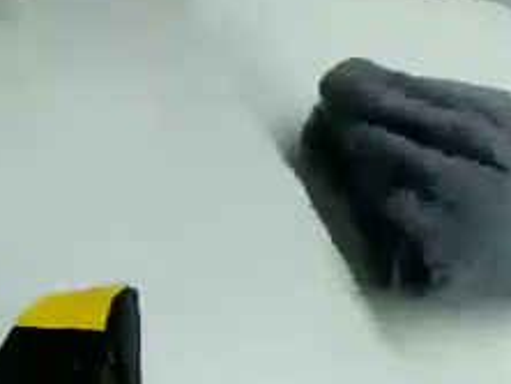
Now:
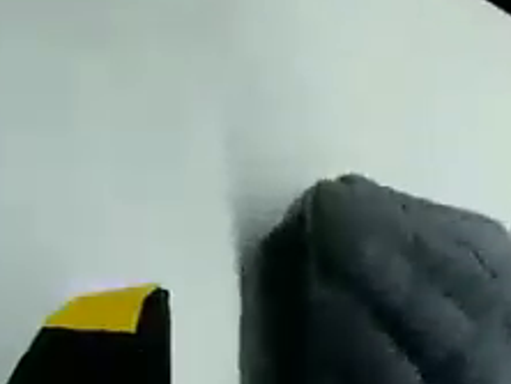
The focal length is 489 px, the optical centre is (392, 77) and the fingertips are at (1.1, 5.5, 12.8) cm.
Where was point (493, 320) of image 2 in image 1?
[472, 109]
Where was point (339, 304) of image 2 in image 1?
[371, 133]
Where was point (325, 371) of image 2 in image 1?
[382, 174]
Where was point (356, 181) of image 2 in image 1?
[350, 62]
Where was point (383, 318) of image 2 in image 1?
[402, 126]
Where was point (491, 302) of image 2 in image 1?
[466, 102]
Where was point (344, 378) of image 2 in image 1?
[396, 171]
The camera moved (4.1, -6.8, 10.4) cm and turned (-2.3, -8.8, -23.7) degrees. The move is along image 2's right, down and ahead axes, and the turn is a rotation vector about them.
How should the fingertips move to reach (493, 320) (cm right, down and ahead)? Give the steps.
Match in image 1: (472, 109)
Lens distortion: too large to triangulate
Depth: about 18.6 cm
Right of the camera: about 4.3 cm
Down from the camera: about 10.4 cm
Offset = (right, down, depth) - fingertips = (4.3, 10.4, 18.6) - (1.1, 5.5, 12.8) = (3.2, 4.9, 5.8) cm
Is that point where the fingertips would close? no
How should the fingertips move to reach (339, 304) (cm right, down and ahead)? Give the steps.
Match in image 1: (371, 133)
Lens distortion: too large to triangulate
Depth: about 17.7 cm
Right of the camera: about -2.1 cm
Down from the camera: about 9.0 cm
Offset = (right, down, depth) - fingertips = (-2.1, 9.0, 17.7) - (1.1, 5.5, 12.8) = (-3.2, 3.5, 4.9) cm
Is that point where the fingertips would close? no
